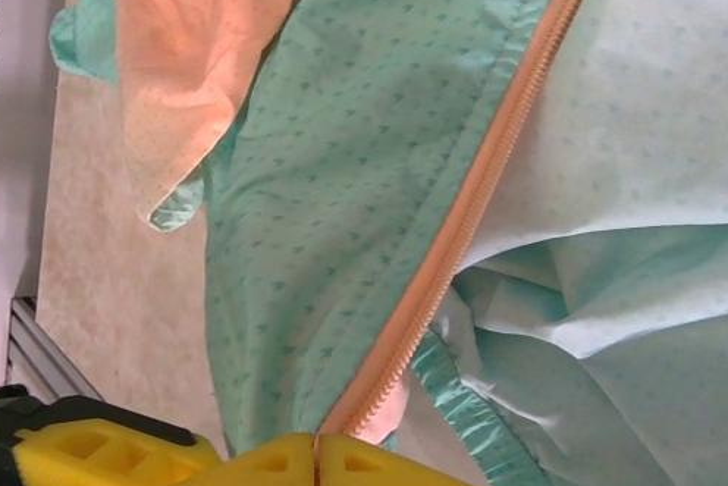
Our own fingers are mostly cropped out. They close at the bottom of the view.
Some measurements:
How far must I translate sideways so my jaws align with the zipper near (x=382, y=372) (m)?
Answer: 0.013 metres right
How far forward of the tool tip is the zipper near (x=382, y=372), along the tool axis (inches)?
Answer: approximately 0.7 inches
